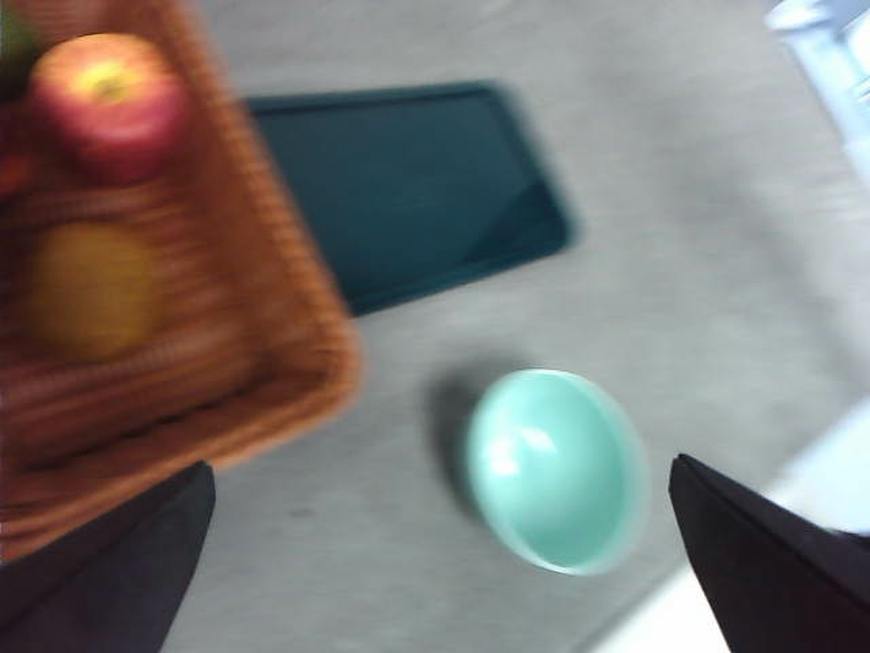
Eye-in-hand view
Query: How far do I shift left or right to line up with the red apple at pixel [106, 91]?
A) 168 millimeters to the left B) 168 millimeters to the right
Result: A
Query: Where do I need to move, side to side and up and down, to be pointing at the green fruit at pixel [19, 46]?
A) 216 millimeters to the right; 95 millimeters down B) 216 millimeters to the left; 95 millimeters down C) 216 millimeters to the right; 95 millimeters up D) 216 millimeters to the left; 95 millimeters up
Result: D
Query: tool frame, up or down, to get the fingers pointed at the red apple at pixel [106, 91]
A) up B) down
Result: A
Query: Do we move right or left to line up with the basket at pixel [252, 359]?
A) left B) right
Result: A
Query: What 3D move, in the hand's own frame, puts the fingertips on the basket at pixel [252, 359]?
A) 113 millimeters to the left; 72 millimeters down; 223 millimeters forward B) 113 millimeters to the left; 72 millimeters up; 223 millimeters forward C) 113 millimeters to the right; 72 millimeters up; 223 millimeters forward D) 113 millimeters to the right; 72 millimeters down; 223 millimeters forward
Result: A
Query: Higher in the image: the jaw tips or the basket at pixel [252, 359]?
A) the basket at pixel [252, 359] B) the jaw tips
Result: A
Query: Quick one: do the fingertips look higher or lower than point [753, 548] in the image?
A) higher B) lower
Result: A
